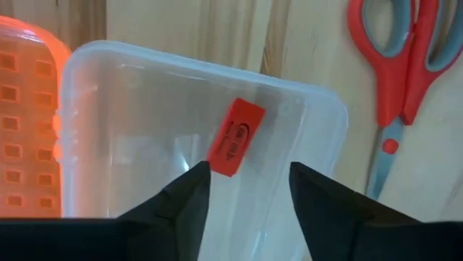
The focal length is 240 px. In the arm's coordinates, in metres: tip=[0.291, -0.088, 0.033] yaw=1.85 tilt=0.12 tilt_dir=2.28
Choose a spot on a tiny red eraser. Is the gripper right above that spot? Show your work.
Tiny red eraser: pixel (236, 138)
Where the gripper would land: (242, 145)
Gap right in the image ≈ -0.004 m
Gap up in the image ≈ 0.004 m
Image right, in the arm's axes = (cos(yaw), sin(yaw)) = (cos(1.85), sin(1.85)) = (-0.276, 0.961)
Image up, in the arm's axes = (-sin(yaw), cos(yaw)) = (-0.961, -0.276)
Move = gap right × image right + gap up × image up = -0.004 × (-0.276, 0.961) + 0.004 × (-0.961, -0.276) = (-0.003, -0.005) m
Target = tip + move = (0.291, -0.088) + (-0.003, -0.005) = (0.288, -0.093) m
Length of the move = √((-0.003)² + (-0.005)²) = 0.006 m
Lined up (within 0.02 m)? 0.006 < 0.02, so yes
